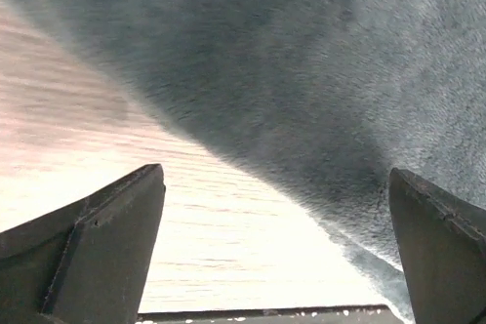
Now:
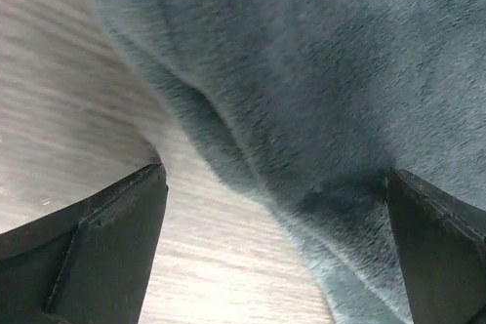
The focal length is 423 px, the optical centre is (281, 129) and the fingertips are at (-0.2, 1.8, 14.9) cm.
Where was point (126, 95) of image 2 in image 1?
[61, 68]
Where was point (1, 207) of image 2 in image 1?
out of view
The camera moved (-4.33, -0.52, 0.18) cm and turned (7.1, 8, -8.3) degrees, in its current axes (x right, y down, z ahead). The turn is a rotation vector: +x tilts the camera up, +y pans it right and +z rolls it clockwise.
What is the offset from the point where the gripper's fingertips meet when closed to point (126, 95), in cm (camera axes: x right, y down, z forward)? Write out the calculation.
Match in image 1: (61, 68)
Lens distortion: small
Corrected for the turn = (61, 68) rotated by (-7.1, -8, 8.3) degrees = (-8, 80)
Disparity in x = -8 − 126 = -134 px
Pixels from centre = -8 − 281 = -289 px
Depth = (focal length × move right − pixels from centre × move ahead) / disparity = (423 × (-4.33) − (-289) × 0.18) / (-134) = (-1831.59 − (-52.02)) / (-134) = -1779.57 / (-134) = 13.3 cm
Right of the camera = (x − centre x) × depth / focal length = (126 − 281) × 13.3 / 423 = -4.9 cm
Down from the camera = (y − centre y) × depth / focal length = (95 − 129) × 13.3 / 423 = -1.1 cm
From the fingertips = (right, down, depth) − fingertips = (-4.9, -1.1, 13.3) − (-0.2, 1.8, 14.9) = (-4.7, -2.9, -1.6) cm
Is that point where the fingertips would close? no
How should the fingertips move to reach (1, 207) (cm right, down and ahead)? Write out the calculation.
Match in image 1: out of view, so can't triangulate
Depth by eye ≈ 13.3 cm
Right of the camera = (x − centre x) × depth / focal length = (1 − 281) × 13.3 / 423 = -8.8 cm
Down from the camera = (y − centre y) × depth / focal length = (207 − 129) × 13.3 / 423 = 2.5 cm
From the fingertips = (right, down, depth) − fingertips = (-8.8, 2.5, 13.3) − (-0.2, 1.8, 14.9) = (-8.6, 0.7, -1.6) cm
Is that point where the fingertips would close? no
